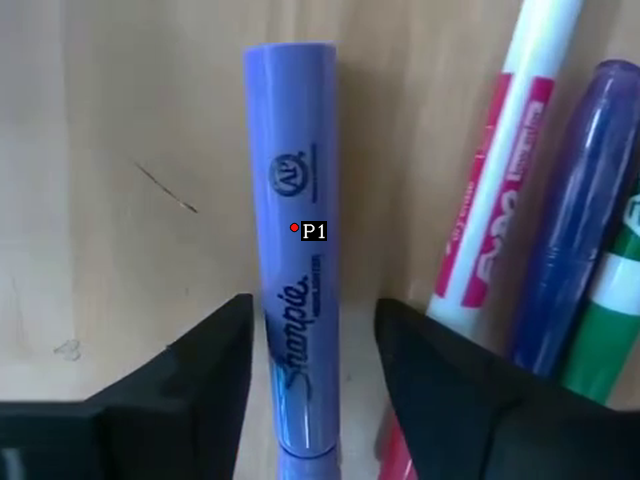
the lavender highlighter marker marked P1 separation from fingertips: 3.9cm.
